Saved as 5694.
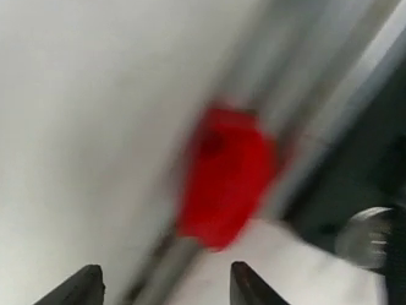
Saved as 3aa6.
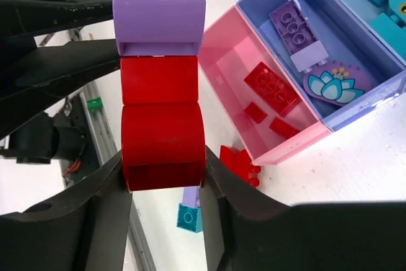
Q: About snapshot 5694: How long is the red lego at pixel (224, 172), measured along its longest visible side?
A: 0.050 m
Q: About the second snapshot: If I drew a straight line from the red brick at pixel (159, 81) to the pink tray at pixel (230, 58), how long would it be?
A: 0.293 m
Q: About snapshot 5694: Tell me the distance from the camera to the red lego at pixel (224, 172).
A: 0.170 m
